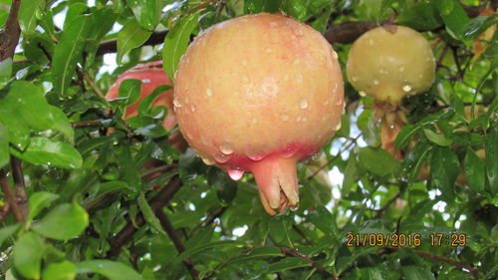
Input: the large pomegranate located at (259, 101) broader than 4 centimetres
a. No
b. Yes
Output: b.
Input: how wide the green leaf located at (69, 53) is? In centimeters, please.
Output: 1.5 centimetres
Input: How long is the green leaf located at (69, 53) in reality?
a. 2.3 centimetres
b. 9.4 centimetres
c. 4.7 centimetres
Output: c.
